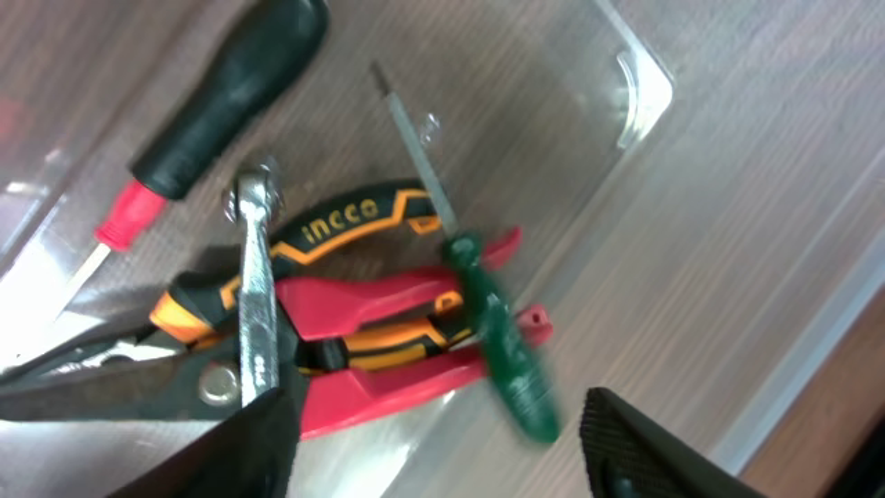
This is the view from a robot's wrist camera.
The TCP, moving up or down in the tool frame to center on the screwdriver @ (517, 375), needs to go 21 millimeters down.
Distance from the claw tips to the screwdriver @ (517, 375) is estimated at 47 millimeters.
